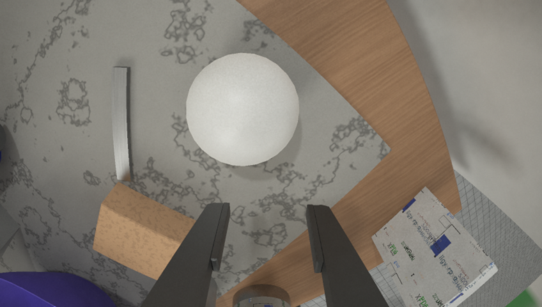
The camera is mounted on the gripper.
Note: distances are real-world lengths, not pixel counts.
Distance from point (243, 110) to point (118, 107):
9.7 cm
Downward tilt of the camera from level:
65°
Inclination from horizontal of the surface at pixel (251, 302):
90°
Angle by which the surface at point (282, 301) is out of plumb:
1°
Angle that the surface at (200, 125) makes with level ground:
37°
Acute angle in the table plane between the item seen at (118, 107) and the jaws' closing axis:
82°
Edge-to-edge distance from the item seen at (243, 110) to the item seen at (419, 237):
12.9 cm
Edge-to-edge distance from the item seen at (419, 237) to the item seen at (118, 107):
19.9 cm
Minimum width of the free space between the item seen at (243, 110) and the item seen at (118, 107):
4.9 cm
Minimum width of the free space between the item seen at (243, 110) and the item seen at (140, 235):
7.1 cm
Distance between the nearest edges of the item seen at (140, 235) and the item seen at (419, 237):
14.5 cm
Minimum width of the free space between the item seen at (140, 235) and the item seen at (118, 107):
0.5 cm
